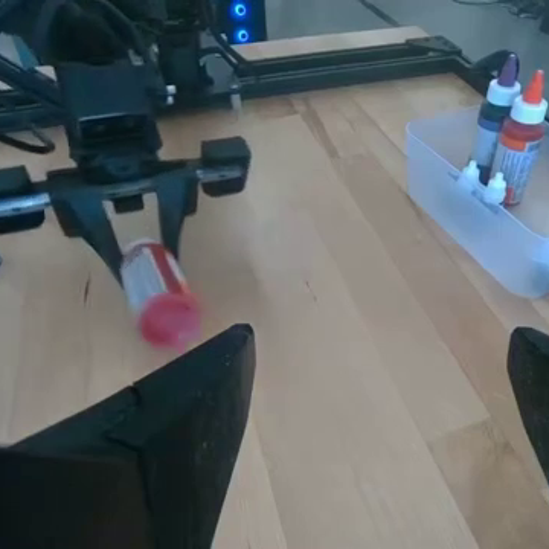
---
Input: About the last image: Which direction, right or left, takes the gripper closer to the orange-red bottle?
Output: Right
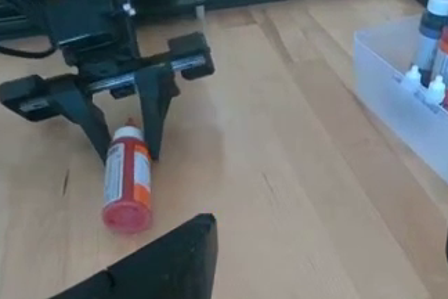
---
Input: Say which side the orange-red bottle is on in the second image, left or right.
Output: Left
